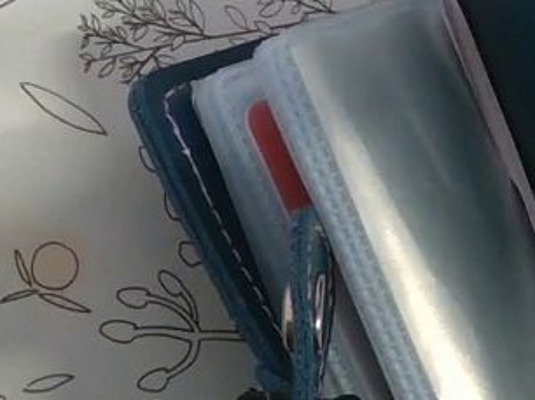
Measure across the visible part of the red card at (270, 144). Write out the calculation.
True size ≈ 1.6 cm
Edge pixels: (253, 106), (300, 209)
Size in the image = sqrt((300 - 253)^2 + (209 - 106)^2) = 113 px
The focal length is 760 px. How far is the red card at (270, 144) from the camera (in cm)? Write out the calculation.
Distance = focal length * true size / size in the image = 760 * 1.6 / 113 = 10.8 cm
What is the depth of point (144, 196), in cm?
11.7
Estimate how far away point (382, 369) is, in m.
0.10
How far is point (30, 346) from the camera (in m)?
0.10
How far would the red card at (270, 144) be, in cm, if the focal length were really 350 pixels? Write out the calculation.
Distance = focal length * true size / size in the image = 350 * 1.6 / 113 = 5.0 cm
